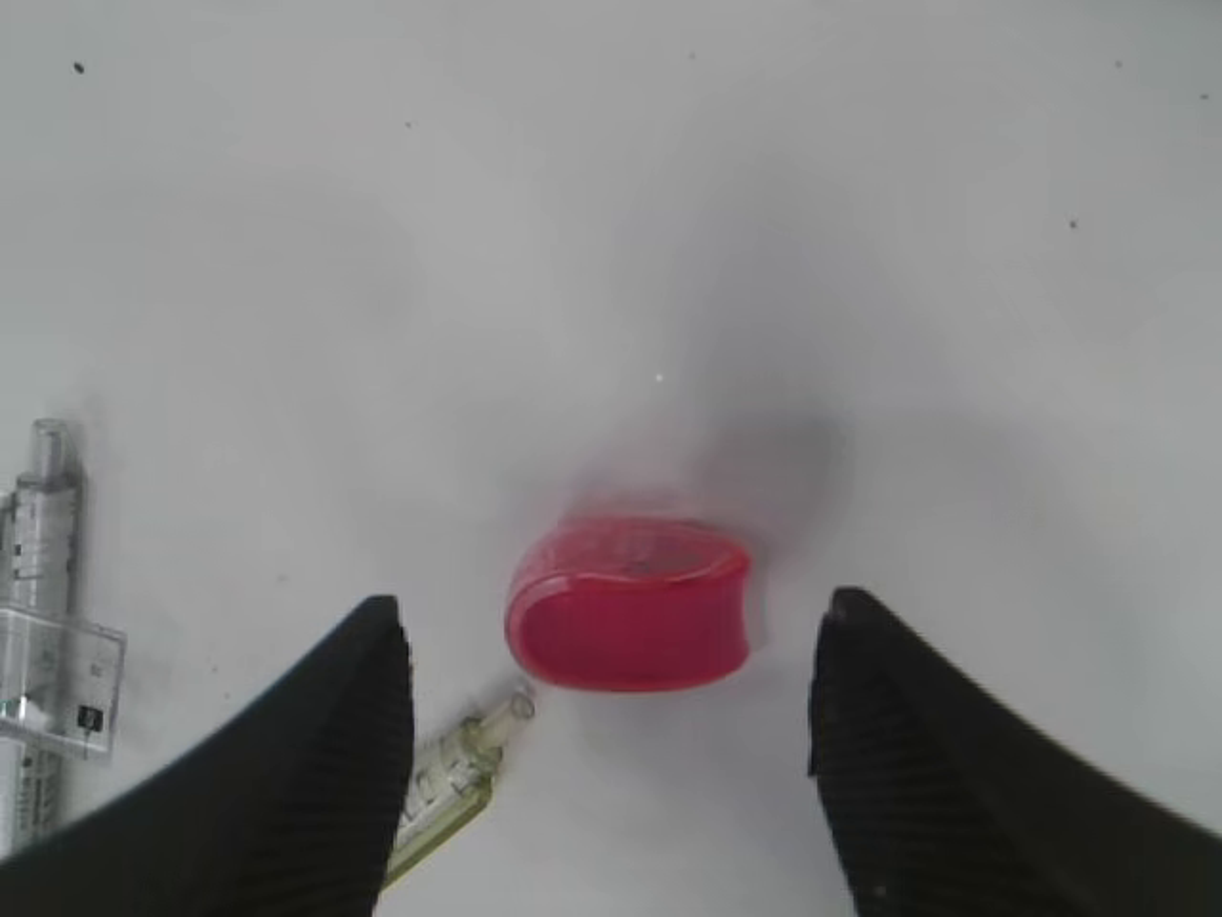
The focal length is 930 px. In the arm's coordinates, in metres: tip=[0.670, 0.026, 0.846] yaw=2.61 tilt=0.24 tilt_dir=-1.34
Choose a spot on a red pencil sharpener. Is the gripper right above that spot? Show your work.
Red pencil sharpener: pixel (631, 608)
Spot straight below the gripper: (650, 483)
Offset right in the image ≈ 0.001 m
Offset up in the image ≈ -0.009 m
Image right, in the arm's axes = (cos(yaw), sin(yaw)) = (cos(2.61), sin(2.61)) = (-0.862, 0.507)
Image up, in the arm's axes = (-sin(yaw), cos(yaw)) = (-0.507, -0.862)
Move = offset right × image right + offset up × image up = 0.001 × (-0.862, 0.507) + (-0.009) × (-0.507, -0.862) = (0.004, 0.008) m
Goal = tip + move = (0.670, 0.026) + (0.004, 0.008) = (0.674, 0.034) m
Length of the move = √(0.004² + 0.008²) = 0.009 m
Lined up (within 0.02 m)? 0.009 < 0.02, so yes
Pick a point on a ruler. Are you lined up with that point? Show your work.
Ruler: pixel (50, 679)
Spot straight below the gripper: (650, 483)
Offset right in the image ≈ -0.118 m
Offset up in the image ≈ -0.042 m
Image right, in the arm's axes = (cos(yaw), sin(yaw)) = (cos(2.61), sin(2.61)) = (-0.862, 0.507)
Image up, in the arm's axes = (-sin(yaw), cos(yaw)) = (-0.507, -0.862)
Move = offset right × image right + offset up × image up = -0.118 × (-0.862, 0.507) + (-0.042) × (-0.507, -0.862) = (0.123, -0.024) m
Goal = tip + move = (0.670, 0.026) + (0.123, -0.024) = (0.793, 0.002) m
Length of the move = √(0.123² + (-0.024)²) = 0.125 m
Lined up (within 0.02 m)? 0.125 ≥ 0.02, so no
